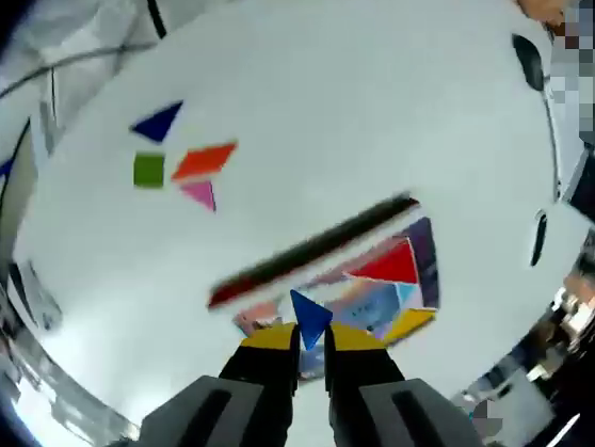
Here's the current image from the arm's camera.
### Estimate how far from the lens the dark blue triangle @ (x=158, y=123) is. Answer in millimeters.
Roughly 144 mm from the viewpoint.

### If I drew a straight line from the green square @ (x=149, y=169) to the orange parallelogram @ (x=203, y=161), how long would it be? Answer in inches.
It's about 2 in.

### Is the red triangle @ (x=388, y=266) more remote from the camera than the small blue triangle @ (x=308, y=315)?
yes

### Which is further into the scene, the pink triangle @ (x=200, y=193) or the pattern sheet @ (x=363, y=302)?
The pattern sheet is more distant.

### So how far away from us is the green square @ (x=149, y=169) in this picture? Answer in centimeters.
Roughly 15 cm from the viewpoint.

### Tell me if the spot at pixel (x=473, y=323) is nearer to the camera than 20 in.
yes

